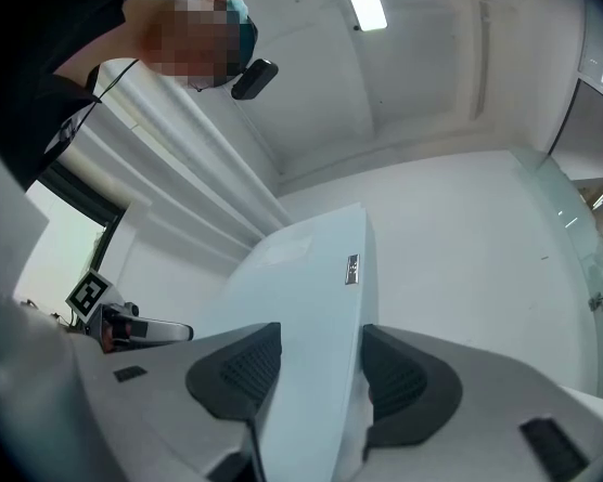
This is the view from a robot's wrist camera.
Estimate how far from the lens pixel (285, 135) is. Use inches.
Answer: ~69 in
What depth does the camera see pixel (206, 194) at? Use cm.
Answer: ~101 cm
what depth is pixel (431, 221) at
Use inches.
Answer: ~35 in
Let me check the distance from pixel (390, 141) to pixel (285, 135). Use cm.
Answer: ~120 cm
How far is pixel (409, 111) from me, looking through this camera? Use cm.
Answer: ~140 cm
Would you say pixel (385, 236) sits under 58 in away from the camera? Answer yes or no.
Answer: yes
